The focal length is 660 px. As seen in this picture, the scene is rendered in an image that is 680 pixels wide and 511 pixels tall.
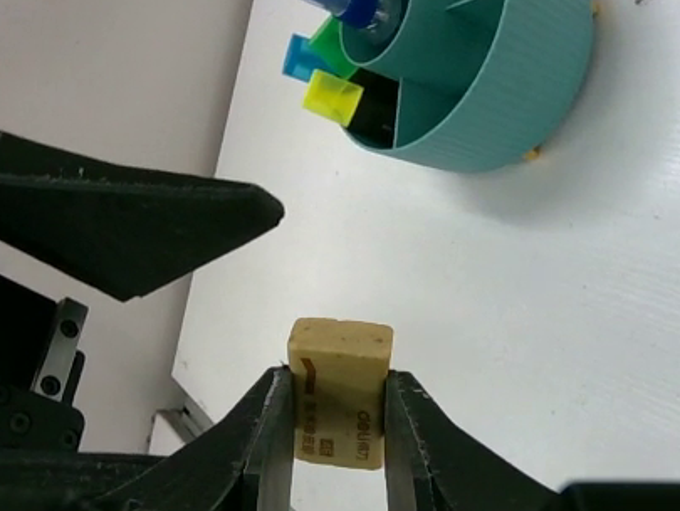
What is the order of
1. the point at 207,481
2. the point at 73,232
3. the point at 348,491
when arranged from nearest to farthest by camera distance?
1. the point at 207,481
2. the point at 73,232
3. the point at 348,491

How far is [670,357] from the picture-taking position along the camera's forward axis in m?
0.331

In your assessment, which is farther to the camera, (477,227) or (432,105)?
(477,227)

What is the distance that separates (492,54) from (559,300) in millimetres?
148

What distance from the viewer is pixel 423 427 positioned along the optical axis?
10.3cm

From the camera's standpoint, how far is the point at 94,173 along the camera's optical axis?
170 millimetres

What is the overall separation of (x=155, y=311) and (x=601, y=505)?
0.803 m

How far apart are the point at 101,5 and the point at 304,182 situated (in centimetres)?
29.2

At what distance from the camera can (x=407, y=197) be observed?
1.662 ft

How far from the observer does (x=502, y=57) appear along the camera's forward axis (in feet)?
1.094

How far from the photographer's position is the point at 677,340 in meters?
0.329

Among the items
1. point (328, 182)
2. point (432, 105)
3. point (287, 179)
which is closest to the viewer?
point (432, 105)

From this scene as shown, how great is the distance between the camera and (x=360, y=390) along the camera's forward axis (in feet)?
0.460

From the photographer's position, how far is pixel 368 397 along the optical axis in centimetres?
14.0

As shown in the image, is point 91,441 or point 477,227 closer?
point 477,227

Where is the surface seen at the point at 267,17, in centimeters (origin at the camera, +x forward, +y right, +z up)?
(72.8, -7.8, 25.6)

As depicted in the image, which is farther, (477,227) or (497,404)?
(477,227)

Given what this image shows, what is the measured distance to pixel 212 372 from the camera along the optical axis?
2.390ft

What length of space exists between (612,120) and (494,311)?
134 mm

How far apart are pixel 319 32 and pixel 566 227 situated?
18.8 centimetres

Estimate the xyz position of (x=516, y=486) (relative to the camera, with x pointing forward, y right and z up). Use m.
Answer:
(0.079, 0.022, -0.028)

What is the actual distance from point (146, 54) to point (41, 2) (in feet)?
0.372

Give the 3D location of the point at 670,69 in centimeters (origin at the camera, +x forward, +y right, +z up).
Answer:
(35.3, 17.5, 9.8)
